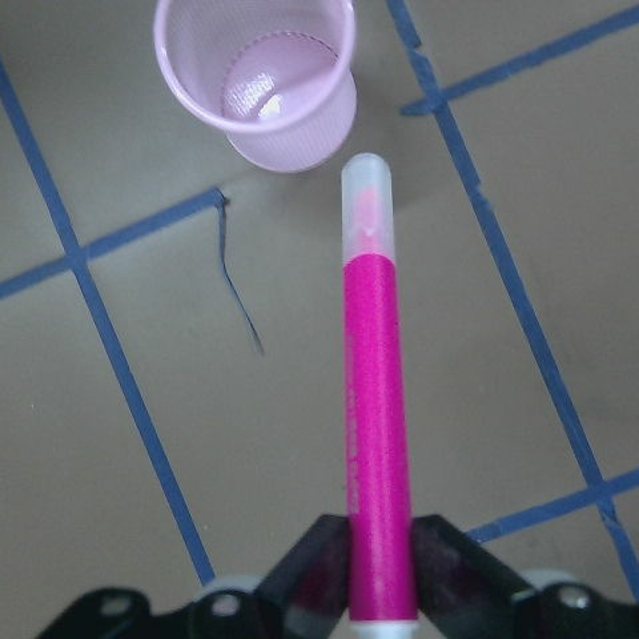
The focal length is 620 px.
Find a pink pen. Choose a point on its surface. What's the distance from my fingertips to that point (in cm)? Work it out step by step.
Where the fingertips would meet: at (378, 542), depth ≈ 16.0 cm
Pink pen: at (377, 398), depth ≈ 16.2 cm
Forward = object depth - fingertip depth = 16.2 - 16.0 = 0.2 cm
Right of the fingertips ≈ 0.0 cm
Down from the fingertips ≈ -3.7 cm
Total distance = sqrt(forward^2 + right^2 + down^2) = sqrt(0.2^2 + 0.0^2 + (-3.7)^2) = 3.7 cm
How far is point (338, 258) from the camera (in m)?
0.371
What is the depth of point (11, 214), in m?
0.386
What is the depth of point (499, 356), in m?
0.365
